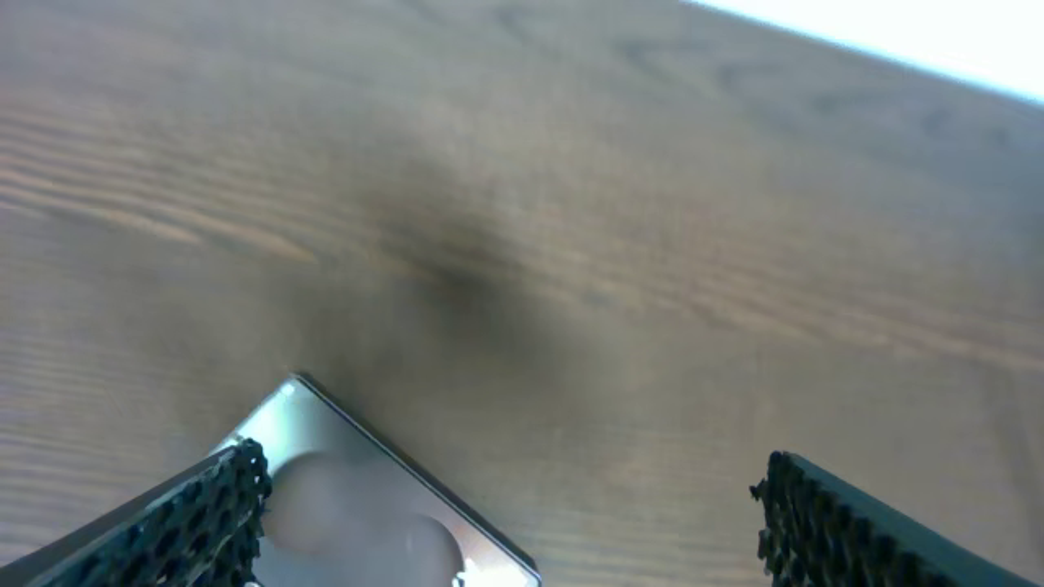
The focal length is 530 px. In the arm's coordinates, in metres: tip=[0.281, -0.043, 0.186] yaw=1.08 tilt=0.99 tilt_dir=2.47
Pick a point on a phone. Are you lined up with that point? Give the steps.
Phone: pixel (367, 524)
Going straight down, the gripper lands at: (419, 545)
Gap right in the image ≈ -0.025 m
Gap up in the image ≈ 0.009 m
Image right, in the arm's axes = (cos(yaw), sin(yaw)) = (cos(1.08), sin(1.08)) = (0.471, 0.882)
Image up, in the arm's axes = (-sin(yaw), cos(yaw)) = (-0.882, 0.471)
Move = gap right × image right + gap up × image up = -0.025 × (0.471, 0.882) + 0.009 × (-0.882, 0.471) = (-0.020, -0.018) m
Goal = tip + move = (0.281, -0.043) + (-0.020, -0.018) = (0.261, -0.061) m
Distance to move = √((-0.020)² + (-0.018)²) = 0.027 m
Lined up (within 0.02 m)? 0.027 ≥ 0.02, so no
